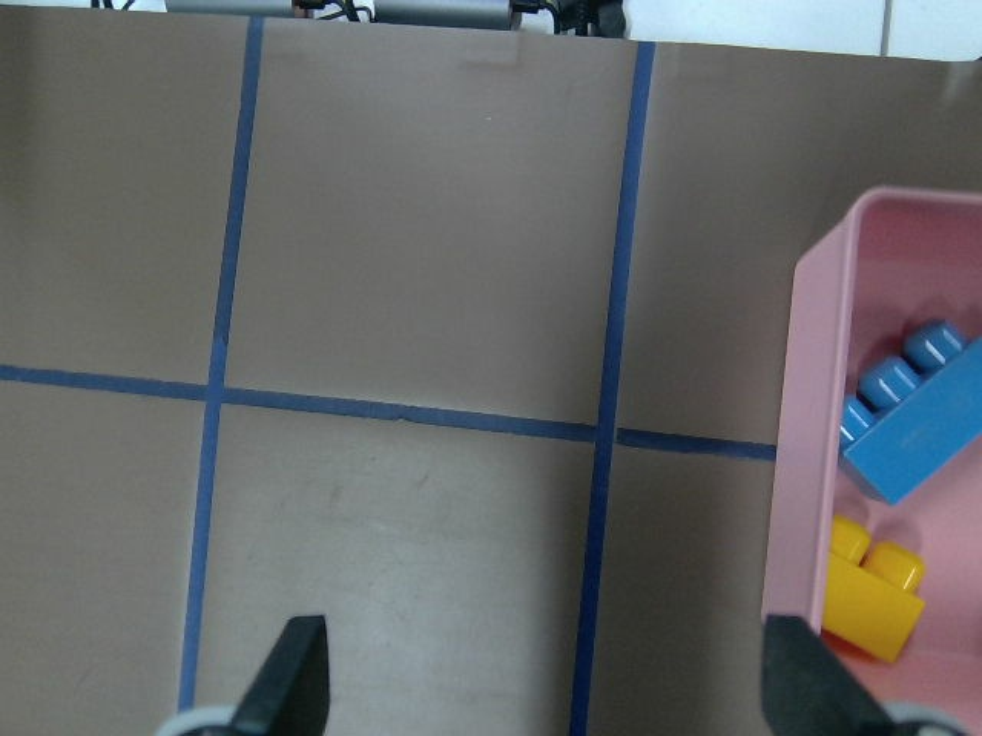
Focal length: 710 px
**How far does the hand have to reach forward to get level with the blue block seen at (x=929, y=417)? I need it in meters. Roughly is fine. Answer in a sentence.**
To be level with the blue block seen at (x=929, y=417), the gripper must still advance 0.21m.

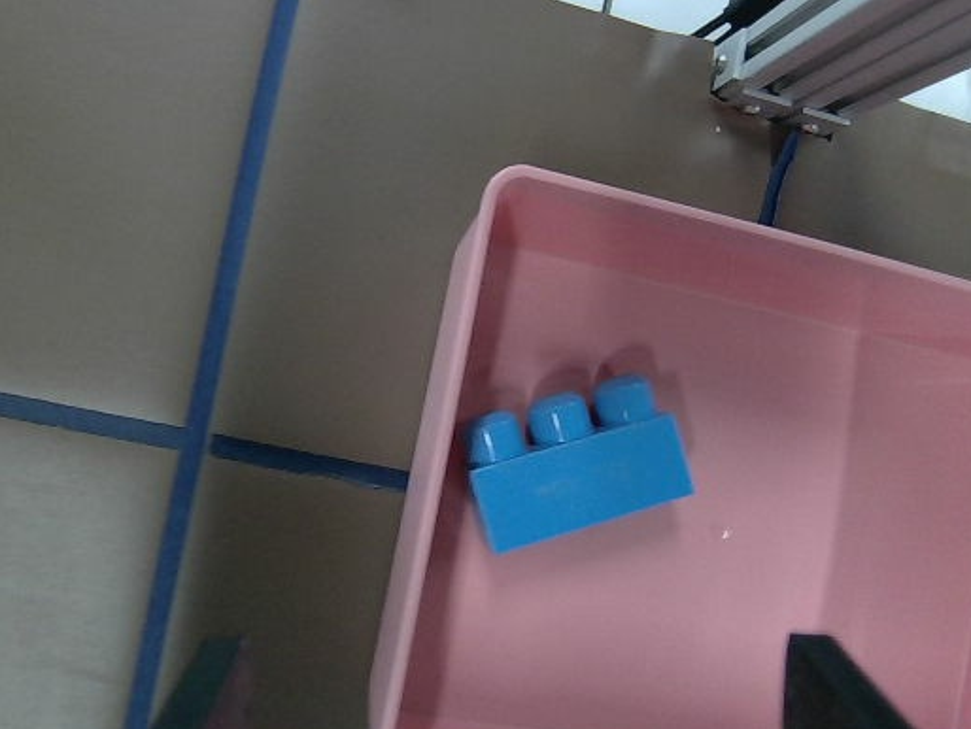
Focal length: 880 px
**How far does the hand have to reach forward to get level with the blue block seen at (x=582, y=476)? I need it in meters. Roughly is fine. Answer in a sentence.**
To be level with the blue block seen at (x=582, y=476), the gripper must still advance 0.21m.

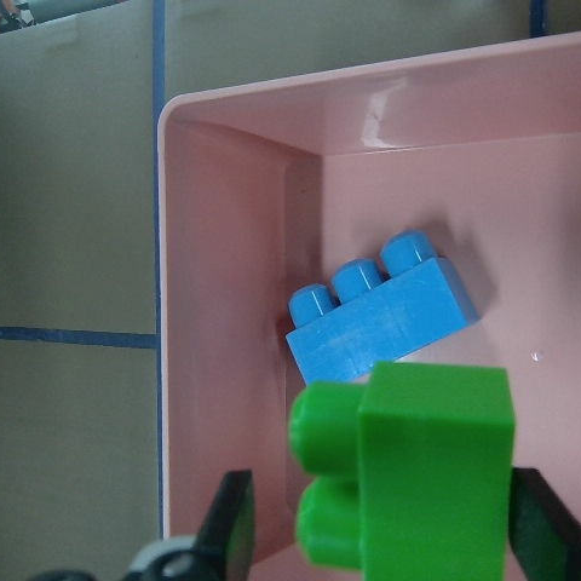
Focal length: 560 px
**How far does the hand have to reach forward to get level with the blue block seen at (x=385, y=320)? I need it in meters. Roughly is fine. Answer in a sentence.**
To be level with the blue block seen at (x=385, y=320), the gripper must still advance 0.13m.

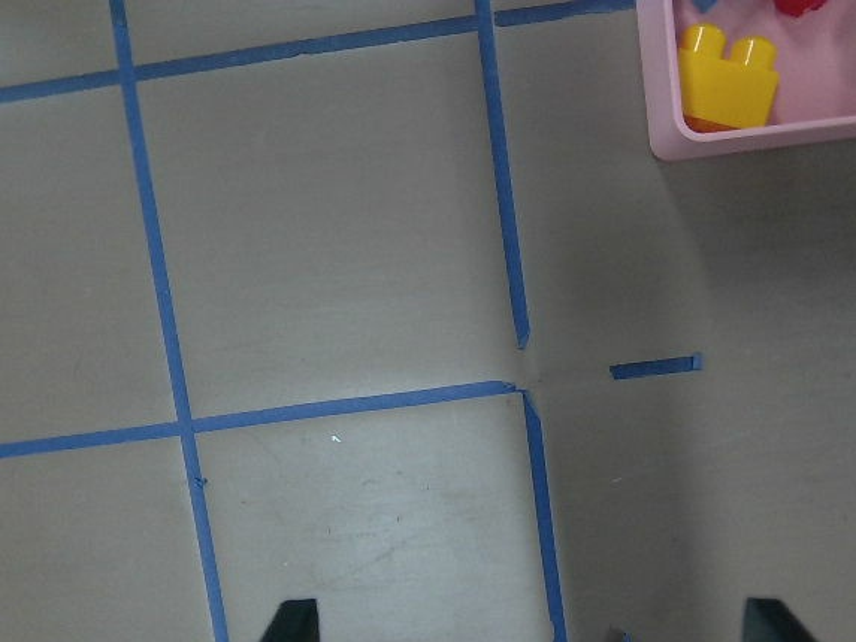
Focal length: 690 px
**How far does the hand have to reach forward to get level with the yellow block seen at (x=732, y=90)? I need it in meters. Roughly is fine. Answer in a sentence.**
To be level with the yellow block seen at (x=732, y=90), the gripper must still advance 0.28m.

